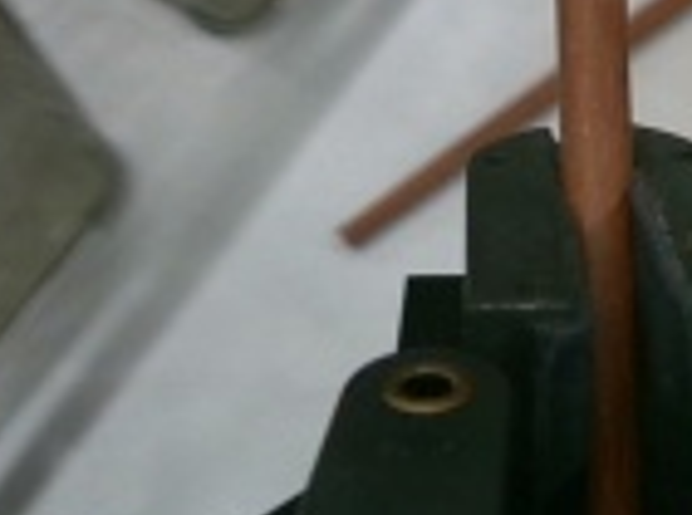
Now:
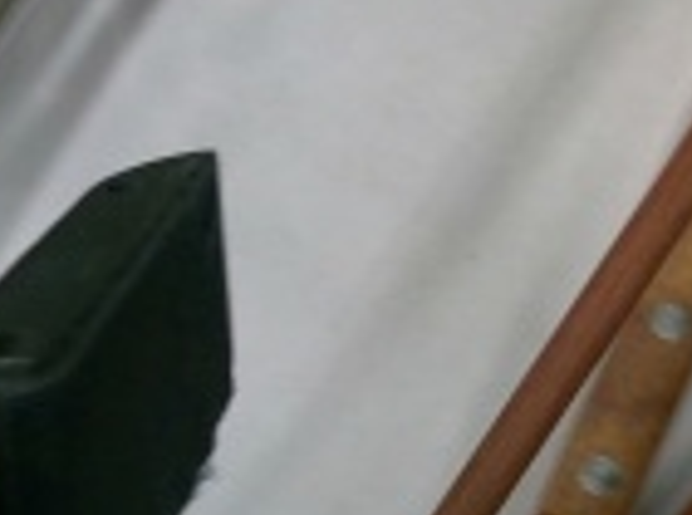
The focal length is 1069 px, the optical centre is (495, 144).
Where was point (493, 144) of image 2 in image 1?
out of view
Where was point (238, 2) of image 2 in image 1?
out of view
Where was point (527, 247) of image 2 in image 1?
out of view
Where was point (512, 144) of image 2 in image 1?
out of view
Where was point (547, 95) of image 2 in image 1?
out of view
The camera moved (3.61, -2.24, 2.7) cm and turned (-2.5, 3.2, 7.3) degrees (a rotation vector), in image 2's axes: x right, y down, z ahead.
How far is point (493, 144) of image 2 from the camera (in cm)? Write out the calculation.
Same point in image 1: out of view, so can't triangulate
Depth by eye ~ 19.4 cm
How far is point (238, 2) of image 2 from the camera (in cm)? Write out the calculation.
Same point in image 1: out of view, so can't triangulate
Depth by eye ~ 20.5 cm
